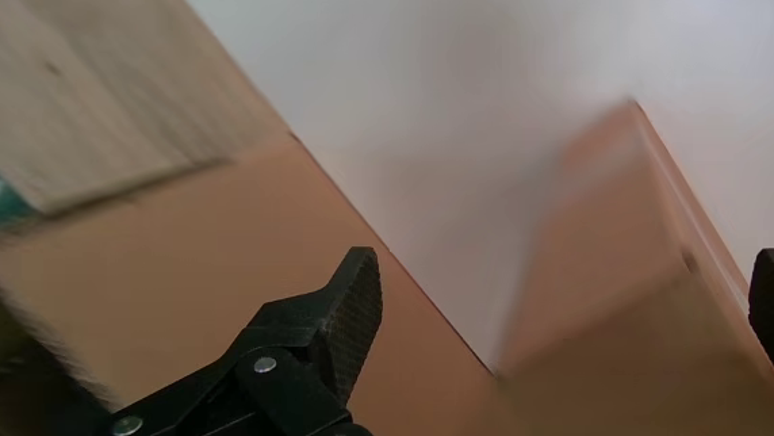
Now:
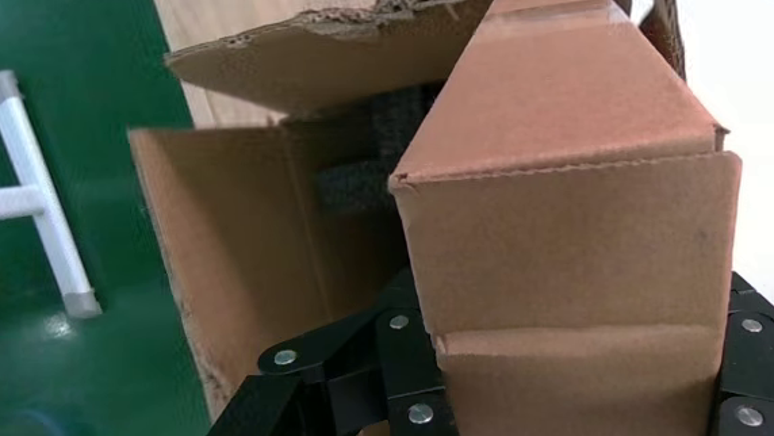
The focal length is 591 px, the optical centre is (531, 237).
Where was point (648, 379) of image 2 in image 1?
moved
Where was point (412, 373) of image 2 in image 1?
on the gripper
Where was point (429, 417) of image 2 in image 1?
on the gripper
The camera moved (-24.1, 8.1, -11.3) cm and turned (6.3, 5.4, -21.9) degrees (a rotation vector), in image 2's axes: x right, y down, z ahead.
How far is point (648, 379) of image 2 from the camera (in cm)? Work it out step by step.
In image 1: it moved, so can't triangulate
Estimated depth ≈ 11.4 cm
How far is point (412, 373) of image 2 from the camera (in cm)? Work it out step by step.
In image 1: it moves with the camera, so can't triangulate
Estimated depth ≈ 11.2 cm
